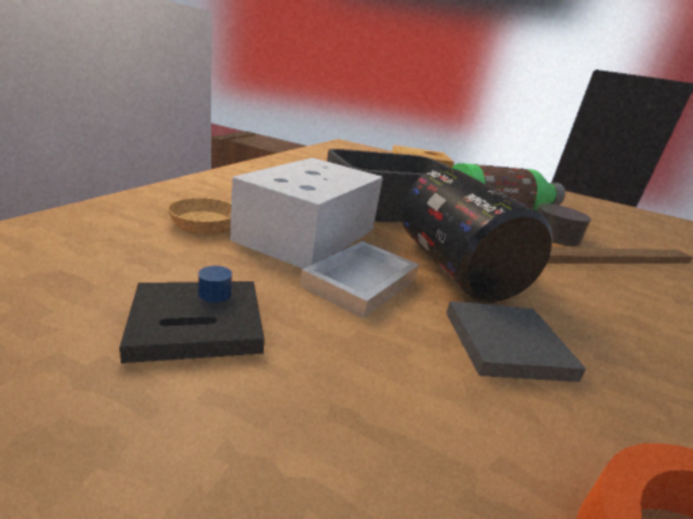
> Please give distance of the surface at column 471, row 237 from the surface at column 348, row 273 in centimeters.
9.0
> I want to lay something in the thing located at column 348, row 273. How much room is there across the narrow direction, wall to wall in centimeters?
4.2
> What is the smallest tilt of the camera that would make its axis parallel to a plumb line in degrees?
64
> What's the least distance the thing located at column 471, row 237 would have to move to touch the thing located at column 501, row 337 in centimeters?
1.2
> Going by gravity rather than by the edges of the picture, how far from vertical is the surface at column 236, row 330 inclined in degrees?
90
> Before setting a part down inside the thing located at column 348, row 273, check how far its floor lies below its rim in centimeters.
0.8
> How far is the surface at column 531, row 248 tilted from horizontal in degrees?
90
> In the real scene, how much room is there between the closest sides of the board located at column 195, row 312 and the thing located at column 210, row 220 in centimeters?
8.6
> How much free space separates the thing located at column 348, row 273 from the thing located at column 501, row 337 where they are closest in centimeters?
3.7
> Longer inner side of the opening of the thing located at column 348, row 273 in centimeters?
6.6
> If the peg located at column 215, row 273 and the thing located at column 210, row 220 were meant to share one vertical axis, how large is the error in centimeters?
13.0
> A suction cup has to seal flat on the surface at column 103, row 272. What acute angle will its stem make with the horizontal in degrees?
90
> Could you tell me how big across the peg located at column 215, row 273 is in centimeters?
1.9
